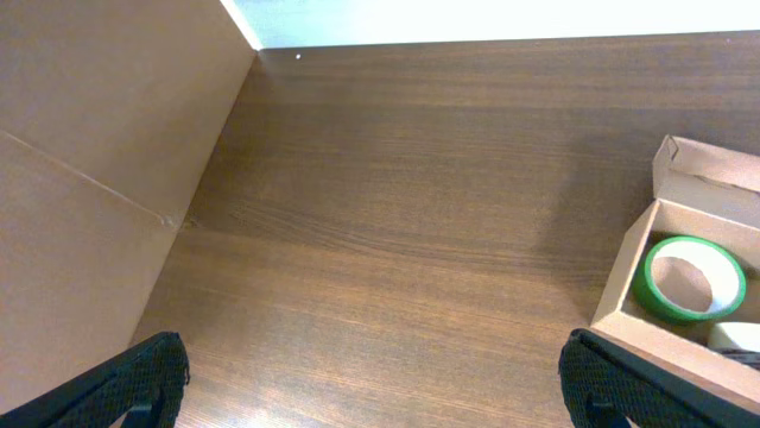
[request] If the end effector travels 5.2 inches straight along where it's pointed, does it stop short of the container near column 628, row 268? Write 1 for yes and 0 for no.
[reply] 1
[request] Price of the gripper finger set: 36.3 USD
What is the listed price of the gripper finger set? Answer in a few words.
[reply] 36.3 USD
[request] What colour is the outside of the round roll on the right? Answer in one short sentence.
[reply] The outside of the roll is green.
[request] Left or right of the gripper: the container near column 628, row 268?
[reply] right
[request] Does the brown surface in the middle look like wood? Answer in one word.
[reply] Yes
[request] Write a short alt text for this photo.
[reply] An open cardboard box holding a roll of tape sits on a brown wooden surface, with two dark gripper fingers in the foreground.
